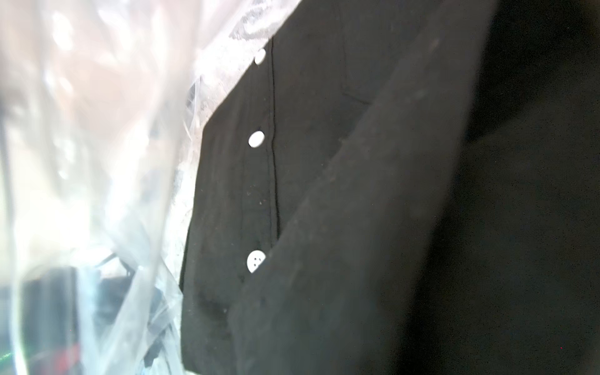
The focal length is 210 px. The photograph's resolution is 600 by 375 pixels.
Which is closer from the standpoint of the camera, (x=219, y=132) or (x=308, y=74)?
(x=308, y=74)

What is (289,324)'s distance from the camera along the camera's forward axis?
73mm

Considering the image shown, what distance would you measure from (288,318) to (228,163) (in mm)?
158

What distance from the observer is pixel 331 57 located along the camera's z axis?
0.496 ft

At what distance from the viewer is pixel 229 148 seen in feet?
0.709

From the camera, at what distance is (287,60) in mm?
189

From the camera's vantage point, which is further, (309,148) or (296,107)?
(296,107)

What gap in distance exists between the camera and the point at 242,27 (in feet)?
1.015

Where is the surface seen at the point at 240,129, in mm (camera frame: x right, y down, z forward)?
(-48, -52, 211)

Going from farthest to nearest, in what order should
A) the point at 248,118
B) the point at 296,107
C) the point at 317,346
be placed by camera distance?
the point at 248,118
the point at 296,107
the point at 317,346

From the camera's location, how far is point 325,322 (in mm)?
79

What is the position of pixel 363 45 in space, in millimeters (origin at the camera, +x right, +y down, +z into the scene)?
(48, -83, 133)

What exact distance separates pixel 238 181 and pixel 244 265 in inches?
2.59

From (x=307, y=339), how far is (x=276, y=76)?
0.187m

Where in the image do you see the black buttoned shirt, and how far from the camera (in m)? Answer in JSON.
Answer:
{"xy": [302, 169], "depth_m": 0.141}

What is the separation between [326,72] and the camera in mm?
150

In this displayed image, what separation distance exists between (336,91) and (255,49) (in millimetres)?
184

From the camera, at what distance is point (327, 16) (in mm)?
168
